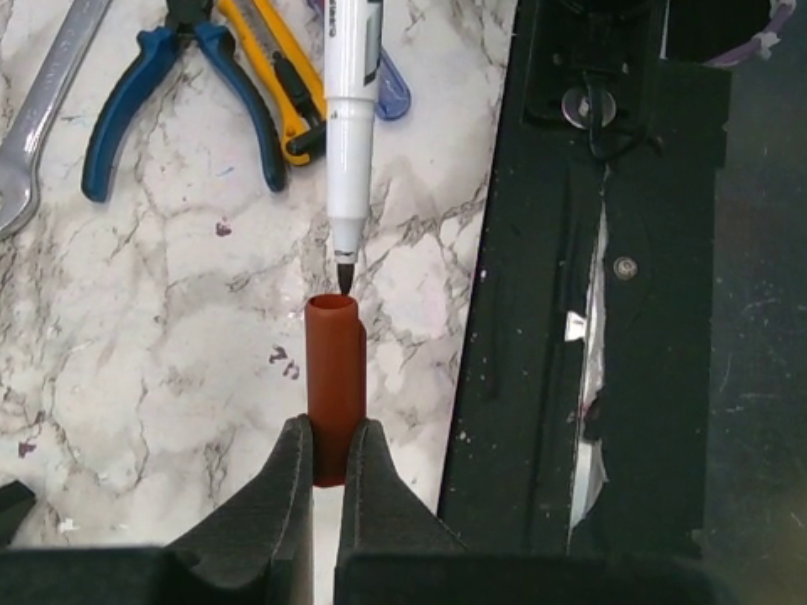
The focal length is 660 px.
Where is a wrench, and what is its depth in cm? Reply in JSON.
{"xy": [5, 172], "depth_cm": 36.6}
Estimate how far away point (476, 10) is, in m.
0.399
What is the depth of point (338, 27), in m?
0.110
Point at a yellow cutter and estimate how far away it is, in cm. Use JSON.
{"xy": [274, 54], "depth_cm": 37.4}
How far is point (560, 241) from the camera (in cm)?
35.6
